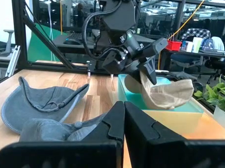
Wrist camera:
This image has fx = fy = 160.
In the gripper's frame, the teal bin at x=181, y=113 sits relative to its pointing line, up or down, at 5.4 inches down.
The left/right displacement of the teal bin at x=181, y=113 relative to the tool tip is 5.8 inches to the right.
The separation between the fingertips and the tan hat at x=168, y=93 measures 11.7 inches.
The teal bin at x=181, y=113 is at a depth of 13.8 inches.
